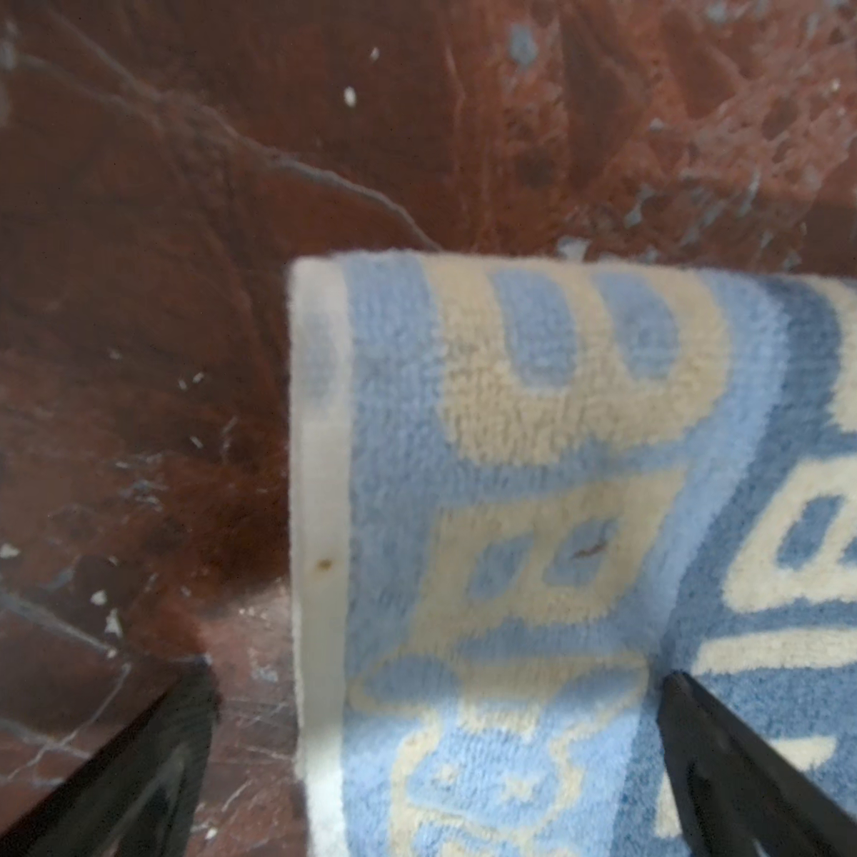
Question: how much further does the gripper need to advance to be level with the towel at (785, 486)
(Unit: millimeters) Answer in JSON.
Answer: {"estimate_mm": 5}

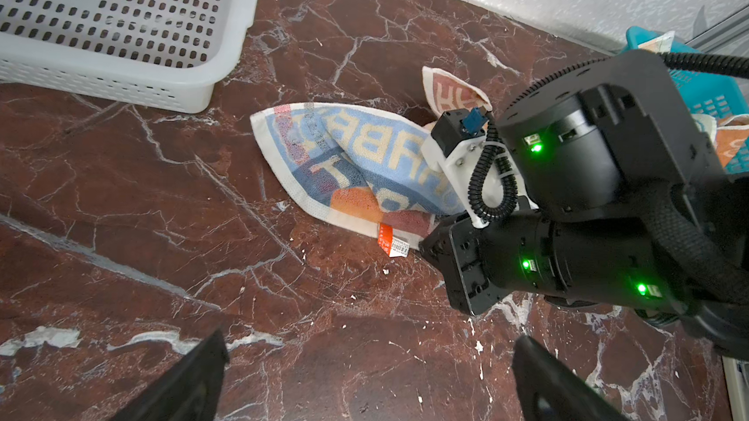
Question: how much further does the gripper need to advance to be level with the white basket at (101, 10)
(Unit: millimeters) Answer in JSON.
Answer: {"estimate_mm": 271}

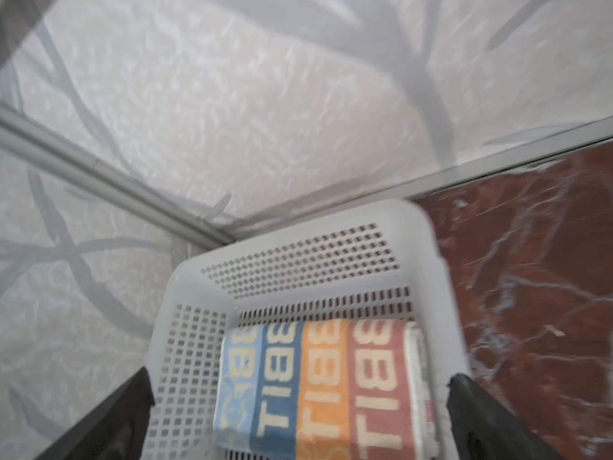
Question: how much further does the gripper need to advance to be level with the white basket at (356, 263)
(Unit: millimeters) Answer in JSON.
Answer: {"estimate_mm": 230}

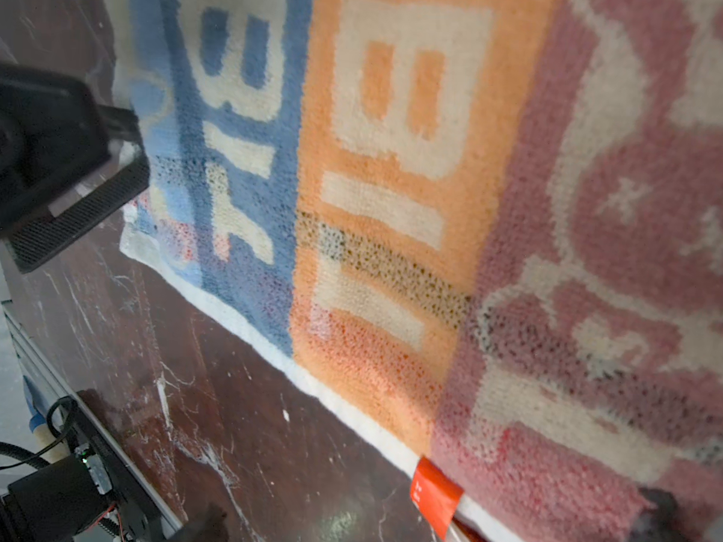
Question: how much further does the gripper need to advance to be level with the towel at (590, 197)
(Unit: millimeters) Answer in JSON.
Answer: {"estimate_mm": 16}

